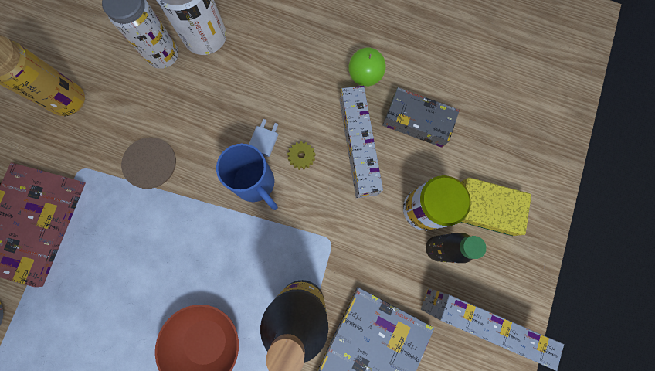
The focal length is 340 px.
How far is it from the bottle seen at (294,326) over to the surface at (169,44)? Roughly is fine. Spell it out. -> fifty-three centimetres
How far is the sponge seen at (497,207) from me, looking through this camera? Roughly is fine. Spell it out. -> fifty-seven centimetres
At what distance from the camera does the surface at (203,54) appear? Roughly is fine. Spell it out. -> sixty-four centimetres
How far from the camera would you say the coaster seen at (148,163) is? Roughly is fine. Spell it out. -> sixty centimetres
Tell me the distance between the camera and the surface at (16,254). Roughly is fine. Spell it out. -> fifty-five centimetres
